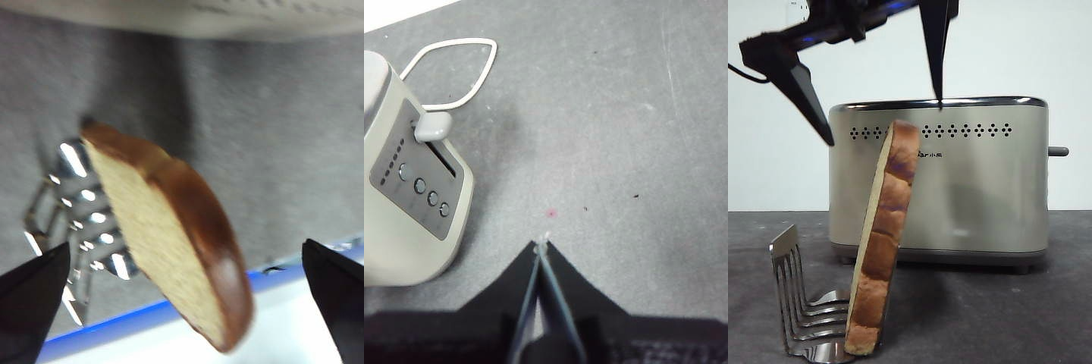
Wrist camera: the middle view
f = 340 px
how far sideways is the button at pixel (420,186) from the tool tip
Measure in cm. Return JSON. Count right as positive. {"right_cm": -10.5}
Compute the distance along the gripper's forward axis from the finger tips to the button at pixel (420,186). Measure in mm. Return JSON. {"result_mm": 151}
